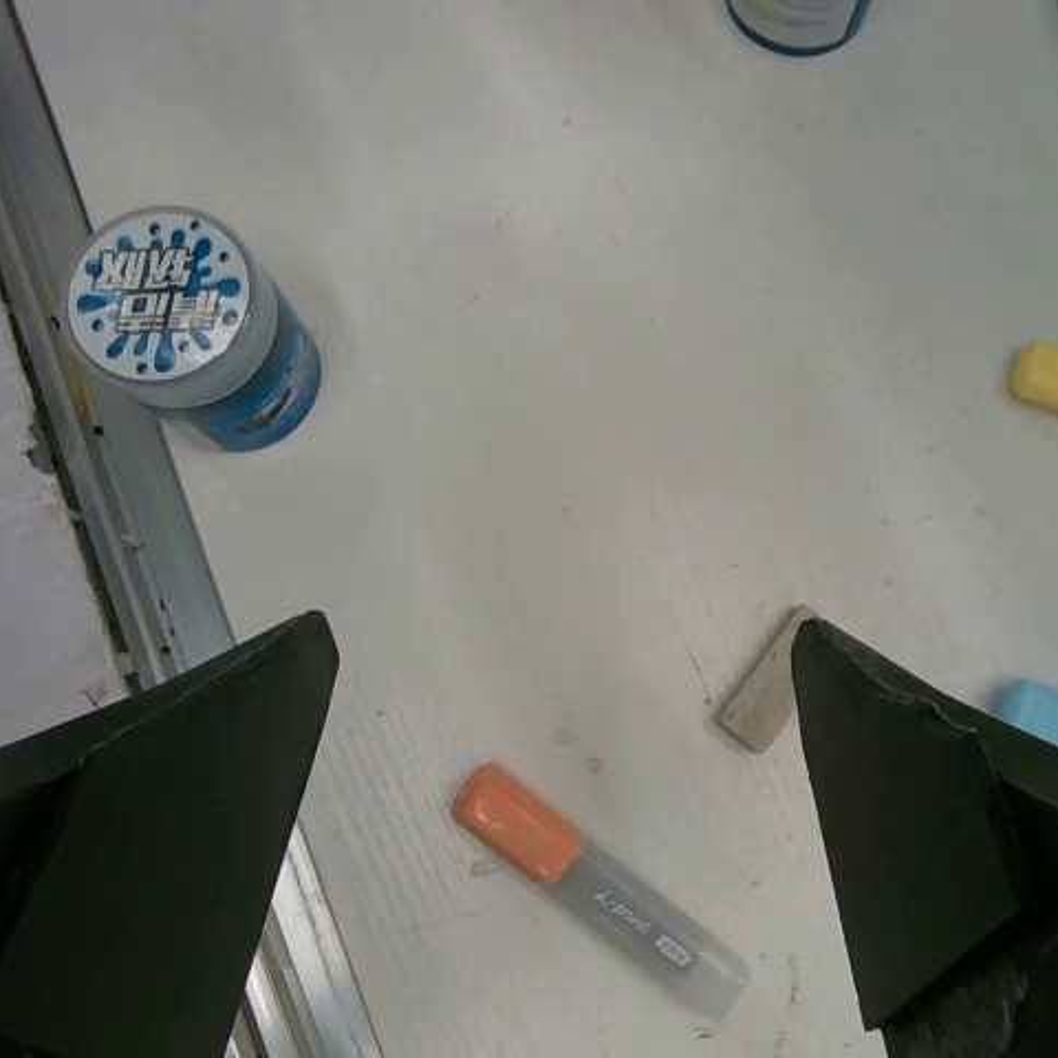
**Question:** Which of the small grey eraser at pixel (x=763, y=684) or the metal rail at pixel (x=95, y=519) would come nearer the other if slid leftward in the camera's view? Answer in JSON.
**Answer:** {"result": "the small grey eraser"}

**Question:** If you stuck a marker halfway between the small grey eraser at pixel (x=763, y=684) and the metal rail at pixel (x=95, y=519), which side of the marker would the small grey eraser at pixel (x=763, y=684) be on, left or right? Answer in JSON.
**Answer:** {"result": "right"}

